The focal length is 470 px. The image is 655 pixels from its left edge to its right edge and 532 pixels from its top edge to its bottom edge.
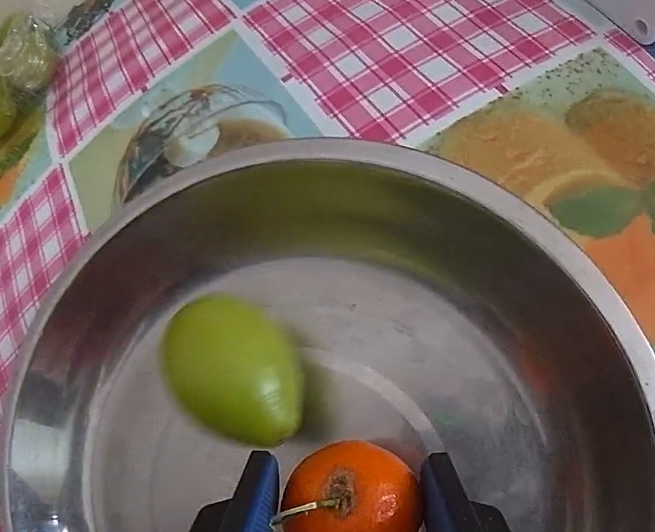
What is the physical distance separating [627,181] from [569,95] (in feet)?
0.14

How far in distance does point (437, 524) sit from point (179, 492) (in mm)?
107

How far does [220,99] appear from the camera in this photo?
0.684ft

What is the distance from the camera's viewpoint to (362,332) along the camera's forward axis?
0.500 feet

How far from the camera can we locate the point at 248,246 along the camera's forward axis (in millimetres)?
168

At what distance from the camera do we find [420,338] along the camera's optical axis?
0.14m

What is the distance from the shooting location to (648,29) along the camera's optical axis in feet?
0.49

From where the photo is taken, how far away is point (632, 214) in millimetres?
138

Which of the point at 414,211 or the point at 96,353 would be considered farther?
the point at 96,353

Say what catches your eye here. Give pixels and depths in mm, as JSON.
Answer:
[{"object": "tangerine", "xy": [352, 508], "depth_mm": 97}]

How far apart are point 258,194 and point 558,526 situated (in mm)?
143

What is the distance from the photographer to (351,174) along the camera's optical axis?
14.2cm

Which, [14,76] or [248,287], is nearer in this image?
[248,287]

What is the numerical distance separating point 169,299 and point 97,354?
0.04 metres

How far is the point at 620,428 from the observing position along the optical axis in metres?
0.10

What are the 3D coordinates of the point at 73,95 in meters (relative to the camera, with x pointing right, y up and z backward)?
(-0.160, 0.115, -0.256)

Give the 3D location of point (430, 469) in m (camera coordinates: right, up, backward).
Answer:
(0.024, -0.047, -0.100)

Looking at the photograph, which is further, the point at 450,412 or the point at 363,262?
the point at 363,262
